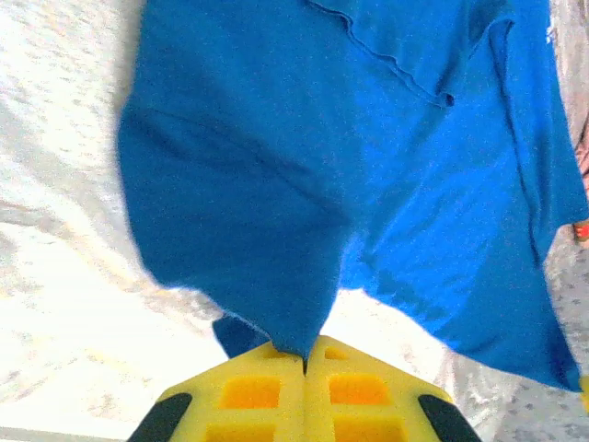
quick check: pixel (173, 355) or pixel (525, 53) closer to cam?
Pixel (173, 355).
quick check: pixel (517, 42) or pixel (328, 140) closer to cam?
Pixel (328, 140).
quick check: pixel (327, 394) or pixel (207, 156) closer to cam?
Pixel (327, 394).
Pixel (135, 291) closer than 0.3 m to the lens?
Yes.
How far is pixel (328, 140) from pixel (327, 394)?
0.18 m.
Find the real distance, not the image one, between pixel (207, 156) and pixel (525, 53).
0.33 m.
